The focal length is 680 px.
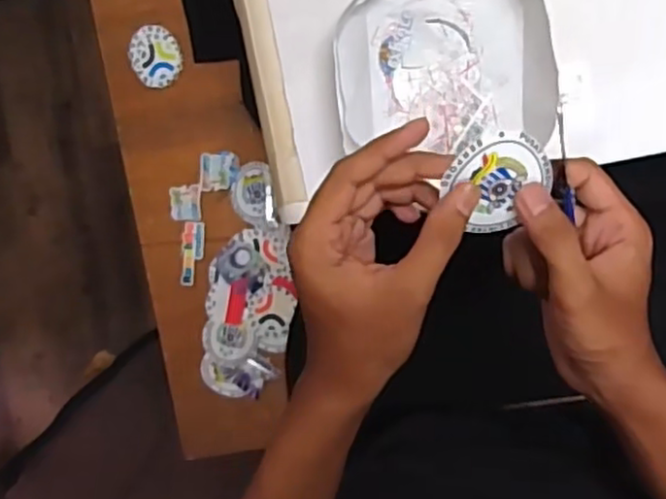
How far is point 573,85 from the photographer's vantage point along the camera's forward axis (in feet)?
1.74

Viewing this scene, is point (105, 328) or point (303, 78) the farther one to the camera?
point (105, 328)

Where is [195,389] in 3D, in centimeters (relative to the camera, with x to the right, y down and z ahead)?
(-15.4, 15.7, 75.7)

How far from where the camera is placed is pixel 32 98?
1.64 meters

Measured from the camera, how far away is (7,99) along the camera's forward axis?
1666 mm

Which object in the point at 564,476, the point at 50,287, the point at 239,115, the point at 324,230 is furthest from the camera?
the point at 50,287

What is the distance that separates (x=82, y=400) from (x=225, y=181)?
521mm

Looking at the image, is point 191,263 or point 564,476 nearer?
point 564,476

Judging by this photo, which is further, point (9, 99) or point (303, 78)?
point (9, 99)

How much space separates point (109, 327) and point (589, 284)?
1502mm

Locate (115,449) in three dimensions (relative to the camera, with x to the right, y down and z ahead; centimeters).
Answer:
(-34.7, 31.8, 107.8)

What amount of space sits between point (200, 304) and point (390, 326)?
0.45 meters

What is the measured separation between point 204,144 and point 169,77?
0.09 meters

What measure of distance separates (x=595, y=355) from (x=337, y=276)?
148 millimetres

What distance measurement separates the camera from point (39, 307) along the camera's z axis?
1.66m

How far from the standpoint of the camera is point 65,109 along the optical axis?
163.6cm

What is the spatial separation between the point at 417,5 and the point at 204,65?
296 mm

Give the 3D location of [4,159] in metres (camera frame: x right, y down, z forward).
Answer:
(-0.809, -0.221, 1.666)

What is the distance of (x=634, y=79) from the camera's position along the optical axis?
1.751 feet

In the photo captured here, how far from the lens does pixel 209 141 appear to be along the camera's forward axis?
0.75 meters

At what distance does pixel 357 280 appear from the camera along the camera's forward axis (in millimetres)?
352

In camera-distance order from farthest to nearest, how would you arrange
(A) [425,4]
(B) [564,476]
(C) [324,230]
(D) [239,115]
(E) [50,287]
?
(E) [50,287], (D) [239,115], (A) [425,4], (B) [564,476], (C) [324,230]

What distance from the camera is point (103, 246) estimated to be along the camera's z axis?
65.62 inches
